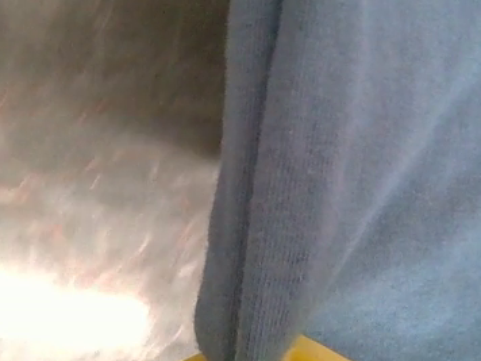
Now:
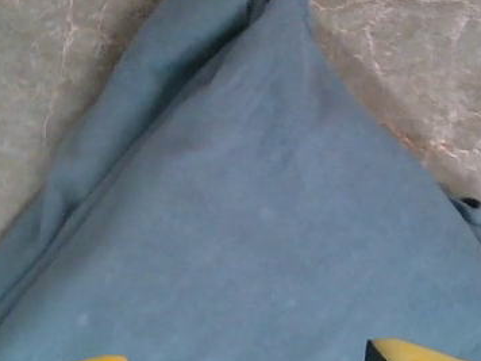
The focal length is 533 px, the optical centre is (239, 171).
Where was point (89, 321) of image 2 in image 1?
moved
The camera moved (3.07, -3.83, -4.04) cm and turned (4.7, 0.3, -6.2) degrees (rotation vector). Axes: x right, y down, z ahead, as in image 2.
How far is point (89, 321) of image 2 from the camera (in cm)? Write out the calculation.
Same point in image 1: it moved, so can't triangulate
Estimated depth ≈ 16.8 cm
